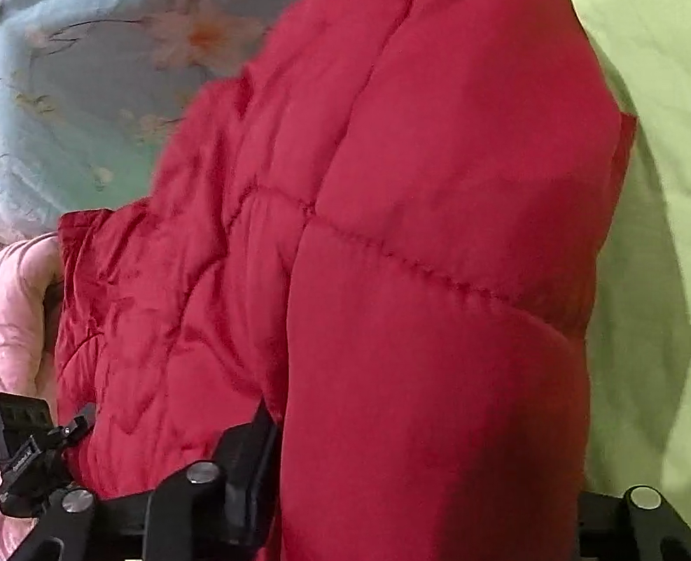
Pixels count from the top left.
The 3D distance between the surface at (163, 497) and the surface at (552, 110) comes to 109 mm.
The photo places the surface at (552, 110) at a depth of 78 mm.
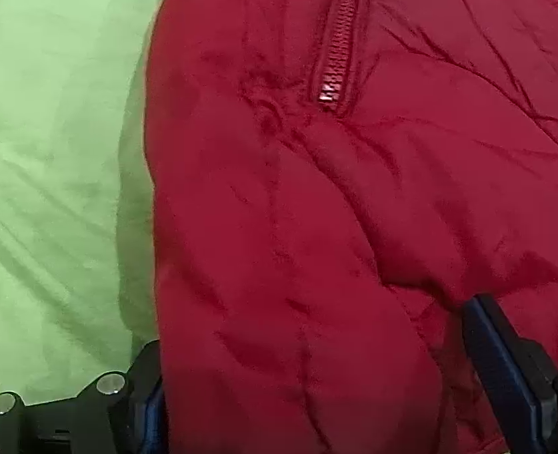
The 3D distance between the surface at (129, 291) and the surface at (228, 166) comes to 62 mm.
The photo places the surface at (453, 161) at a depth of 135 mm.
